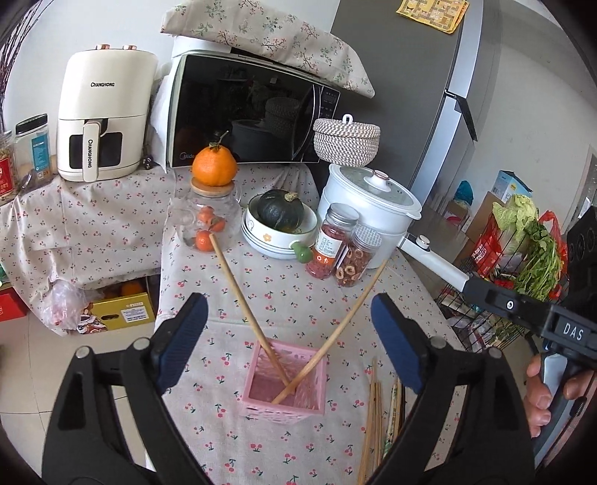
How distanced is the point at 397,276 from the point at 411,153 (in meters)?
0.390

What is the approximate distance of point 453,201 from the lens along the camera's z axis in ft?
6.918

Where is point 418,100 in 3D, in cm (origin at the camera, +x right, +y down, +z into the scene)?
(41.0, -42.4, 54.5)

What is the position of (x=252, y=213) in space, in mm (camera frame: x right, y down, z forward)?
(-73, -43, 460)

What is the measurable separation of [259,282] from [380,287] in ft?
0.895

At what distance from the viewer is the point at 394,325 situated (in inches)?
3.18

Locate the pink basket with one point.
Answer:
[261, 401]

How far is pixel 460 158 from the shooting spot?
0.747m

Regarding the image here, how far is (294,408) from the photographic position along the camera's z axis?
6.40 inches

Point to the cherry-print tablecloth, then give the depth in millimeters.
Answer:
(290, 294), 405 millimeters

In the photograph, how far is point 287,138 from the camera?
581 millimetres

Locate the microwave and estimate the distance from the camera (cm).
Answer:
(253, 112), 47.0 cm

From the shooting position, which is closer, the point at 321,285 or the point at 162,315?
the point at 162,315

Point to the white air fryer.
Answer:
[100, 112]

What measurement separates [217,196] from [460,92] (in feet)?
2.372

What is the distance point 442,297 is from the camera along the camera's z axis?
578mm

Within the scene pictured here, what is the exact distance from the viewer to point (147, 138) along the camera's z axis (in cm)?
43.9

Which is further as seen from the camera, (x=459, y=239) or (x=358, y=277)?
(x=459, y=239)

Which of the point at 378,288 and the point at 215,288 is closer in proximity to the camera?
the point at 215,288

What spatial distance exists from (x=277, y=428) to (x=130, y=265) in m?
0.489

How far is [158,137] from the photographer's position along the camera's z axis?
0.429 metres
